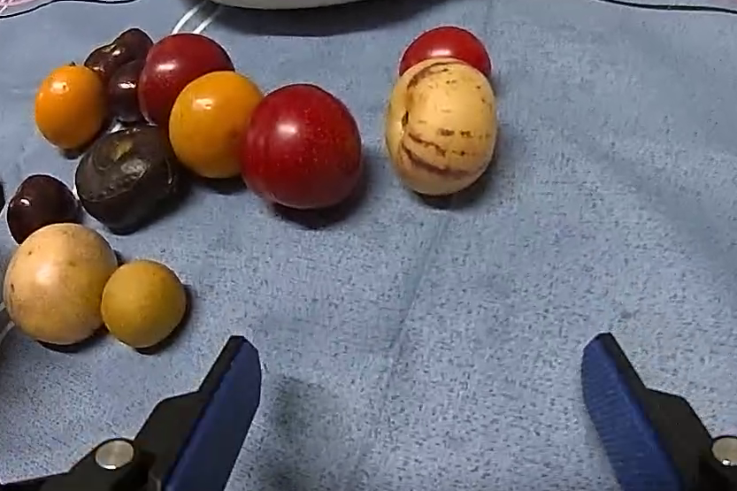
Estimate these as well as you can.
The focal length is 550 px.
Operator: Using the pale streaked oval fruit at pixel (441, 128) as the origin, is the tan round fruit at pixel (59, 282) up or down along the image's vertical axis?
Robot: down
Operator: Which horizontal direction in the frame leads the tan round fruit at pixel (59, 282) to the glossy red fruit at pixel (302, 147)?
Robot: right
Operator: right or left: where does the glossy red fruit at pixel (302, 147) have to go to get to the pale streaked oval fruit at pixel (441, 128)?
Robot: right
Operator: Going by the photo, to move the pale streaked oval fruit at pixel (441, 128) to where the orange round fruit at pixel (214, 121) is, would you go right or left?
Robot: left
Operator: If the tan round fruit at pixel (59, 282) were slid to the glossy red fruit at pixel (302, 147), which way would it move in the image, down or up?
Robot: up
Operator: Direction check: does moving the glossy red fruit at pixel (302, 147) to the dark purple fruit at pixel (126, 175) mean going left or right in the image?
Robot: left
